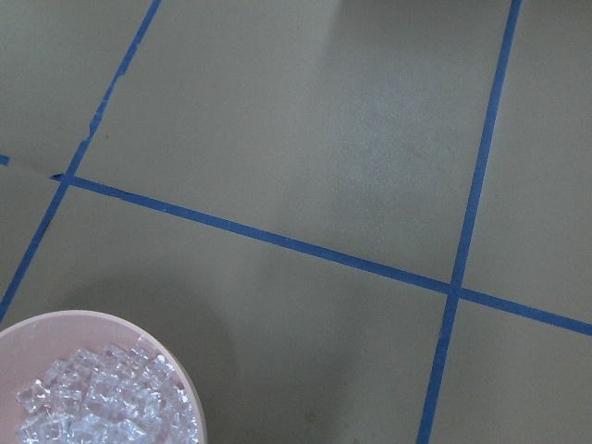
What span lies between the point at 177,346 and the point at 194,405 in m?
0.110

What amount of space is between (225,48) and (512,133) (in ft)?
1.055

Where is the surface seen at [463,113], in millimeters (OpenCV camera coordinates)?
(172, -111, 442)

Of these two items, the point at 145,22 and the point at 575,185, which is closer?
the point at 575,185

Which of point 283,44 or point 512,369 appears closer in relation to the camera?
point 512,369

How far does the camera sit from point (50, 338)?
1.099ft

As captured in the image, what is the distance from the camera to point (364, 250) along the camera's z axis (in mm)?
407

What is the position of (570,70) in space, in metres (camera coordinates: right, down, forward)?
(0.288, -0.158, 0.450)

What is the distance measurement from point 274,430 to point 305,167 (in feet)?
0.803

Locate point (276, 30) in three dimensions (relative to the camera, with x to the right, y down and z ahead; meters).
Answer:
(-0.024, -0.217, 0.486)

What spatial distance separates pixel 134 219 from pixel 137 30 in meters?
0.233

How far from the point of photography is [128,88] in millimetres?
475

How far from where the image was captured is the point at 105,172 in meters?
0.446

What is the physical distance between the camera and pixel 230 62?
0.477m

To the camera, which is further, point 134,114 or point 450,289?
point 134,114

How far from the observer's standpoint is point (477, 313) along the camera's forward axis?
1.259ft

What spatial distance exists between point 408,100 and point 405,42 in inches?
2.89

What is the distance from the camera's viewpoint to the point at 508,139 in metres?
0.431

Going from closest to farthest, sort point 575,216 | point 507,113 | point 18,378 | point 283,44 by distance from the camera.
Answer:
point 18,378 → point 575,216 → point 507,113 → point 283,44

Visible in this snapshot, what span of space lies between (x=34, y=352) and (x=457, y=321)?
1.167 feet

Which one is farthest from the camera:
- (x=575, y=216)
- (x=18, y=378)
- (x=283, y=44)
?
(x=283, y=44)

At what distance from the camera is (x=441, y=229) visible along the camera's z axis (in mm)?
408

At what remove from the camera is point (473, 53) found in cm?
46.2
